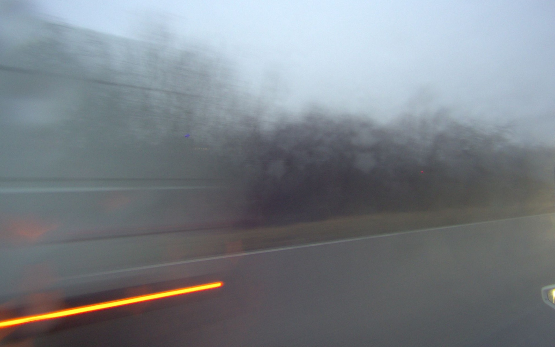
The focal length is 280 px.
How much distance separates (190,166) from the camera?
2120 millimetres

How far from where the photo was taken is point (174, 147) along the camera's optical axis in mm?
2092

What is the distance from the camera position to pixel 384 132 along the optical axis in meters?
14.9

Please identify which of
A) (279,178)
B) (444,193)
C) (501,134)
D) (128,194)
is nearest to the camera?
(128,194)

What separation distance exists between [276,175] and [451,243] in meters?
5.83

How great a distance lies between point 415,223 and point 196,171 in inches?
325

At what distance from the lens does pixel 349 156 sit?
15.5m

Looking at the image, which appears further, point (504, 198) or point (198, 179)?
point (504, 198)

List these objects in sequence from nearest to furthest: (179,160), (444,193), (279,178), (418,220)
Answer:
(179,160), (279,178), (418,220), (444,193)

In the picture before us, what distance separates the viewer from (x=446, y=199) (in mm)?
16608

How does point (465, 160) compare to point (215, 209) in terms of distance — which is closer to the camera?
point (215, 209)

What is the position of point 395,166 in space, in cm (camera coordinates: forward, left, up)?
(1632, -662, 50)

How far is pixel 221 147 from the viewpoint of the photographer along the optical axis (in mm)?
2262

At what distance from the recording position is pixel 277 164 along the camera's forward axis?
8.35 ft

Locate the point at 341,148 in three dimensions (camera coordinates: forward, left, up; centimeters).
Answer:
(1363, -296, 124)

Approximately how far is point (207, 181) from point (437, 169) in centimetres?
1979

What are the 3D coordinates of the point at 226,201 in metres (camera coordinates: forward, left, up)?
(2.24, 0.42, -0.19)

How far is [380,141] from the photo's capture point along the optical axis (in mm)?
15069

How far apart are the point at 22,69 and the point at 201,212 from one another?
1.36 metres

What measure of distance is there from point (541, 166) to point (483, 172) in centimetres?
994

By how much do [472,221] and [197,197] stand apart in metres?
10.7

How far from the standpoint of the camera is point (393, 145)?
49.6ft

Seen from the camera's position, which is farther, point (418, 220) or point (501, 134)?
point (501, 134)
